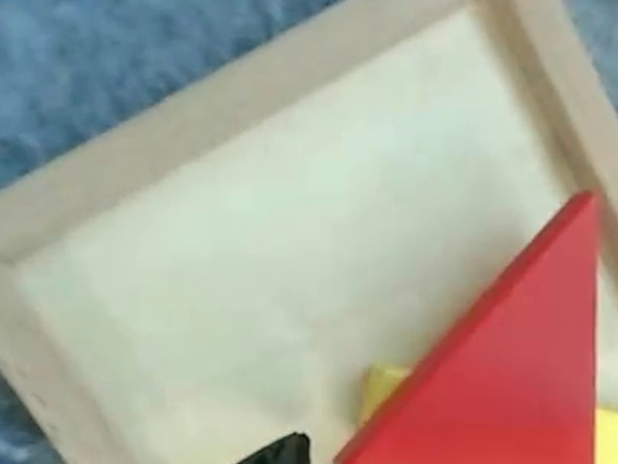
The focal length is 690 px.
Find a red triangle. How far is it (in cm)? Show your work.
Location: (475, 457)
Edges: (355, 438), (593, 441)
Apparent size = sqrt((593 - 355)^2 + (441 - 438)^2) = 238 px
Physical size ≈ 4.4 cm
Depth = focal length * physical size / apparent size = 690 * 4.4 / 238 = 12.8 cm
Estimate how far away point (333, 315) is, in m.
0.133
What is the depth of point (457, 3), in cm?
13.1
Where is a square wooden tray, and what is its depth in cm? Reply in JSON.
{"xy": [183, 292], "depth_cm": 12.7}
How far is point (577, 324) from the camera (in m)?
0.124
